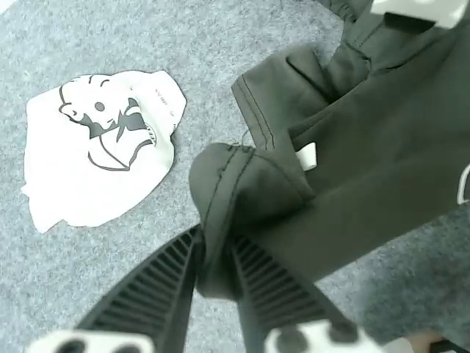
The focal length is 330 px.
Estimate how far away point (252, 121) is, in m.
0.27
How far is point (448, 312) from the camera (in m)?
0.22
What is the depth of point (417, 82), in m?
0.22
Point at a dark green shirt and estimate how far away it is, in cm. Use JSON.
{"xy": [367, 147], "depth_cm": 22.9}
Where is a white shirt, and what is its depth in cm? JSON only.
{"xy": [96, 162], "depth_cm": 32.3}
